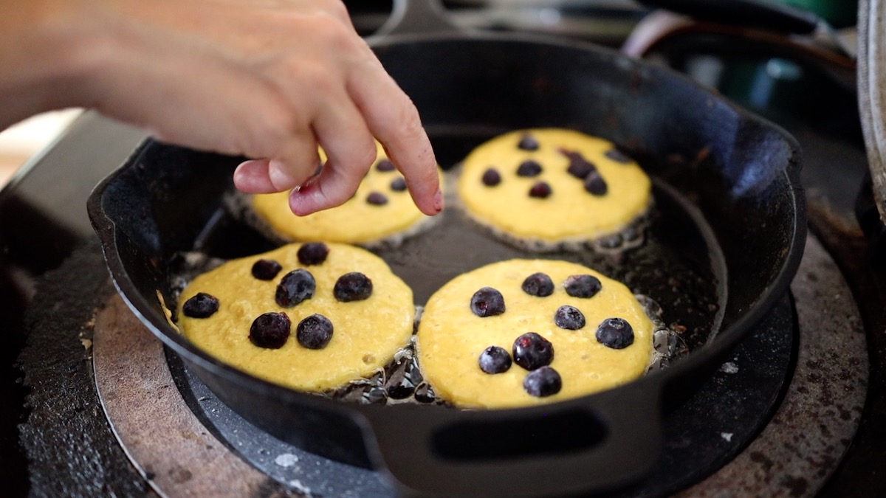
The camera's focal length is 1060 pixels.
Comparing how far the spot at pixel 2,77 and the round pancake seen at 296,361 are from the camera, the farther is the round pancake seen at 296,361.
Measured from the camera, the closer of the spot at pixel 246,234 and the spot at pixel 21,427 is the spot at pixel 21,427.
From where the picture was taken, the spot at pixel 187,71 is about 12 in away.
